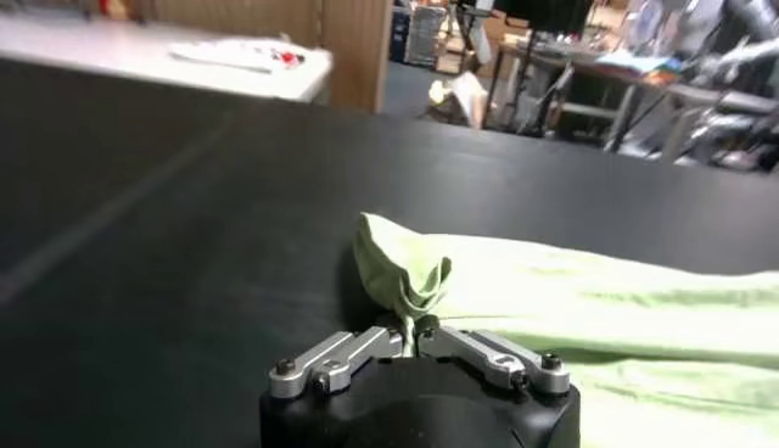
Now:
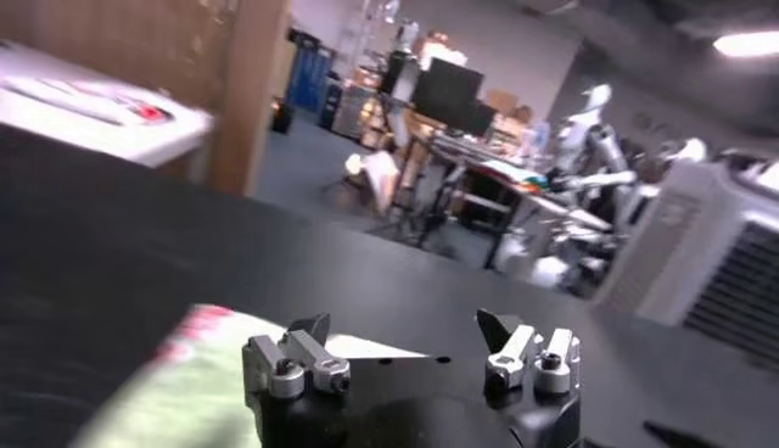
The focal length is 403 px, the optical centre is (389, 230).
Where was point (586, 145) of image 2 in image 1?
[723, 14]
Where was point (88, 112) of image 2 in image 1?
[240, 65]
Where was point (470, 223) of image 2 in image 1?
[571, 135]
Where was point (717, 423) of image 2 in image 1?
out of view
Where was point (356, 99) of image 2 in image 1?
[423, 22]
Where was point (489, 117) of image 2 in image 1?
[588, 8]
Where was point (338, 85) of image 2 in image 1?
[403, 12]
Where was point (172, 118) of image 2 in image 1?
[303, 60]
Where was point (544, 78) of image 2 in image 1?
out of view
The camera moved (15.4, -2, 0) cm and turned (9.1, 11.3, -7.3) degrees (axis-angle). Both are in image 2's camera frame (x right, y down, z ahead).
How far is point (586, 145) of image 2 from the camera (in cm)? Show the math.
In image 1: (723, 14)
Lens distortion: small
Corrected for the turn = (723, 14) rotated by (-9.1, -11.3, 7.3) degrees = (609, 142)
Parallax in x = 609 - 586 = 23 px
Pixels from centre = 609 - 389 = 220 px
Depth = (focal length * move right - pixels from centre * move ahead) / parallax = (403 * 15.4 - 220 * 0) / 23 = (6206.2 - 0) / 23 = 6206.2 / 23 = 269.8 cm
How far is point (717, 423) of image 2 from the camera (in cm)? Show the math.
In image 1: out of view, so can't triangulate
Depth by eye: about 49.5 cm
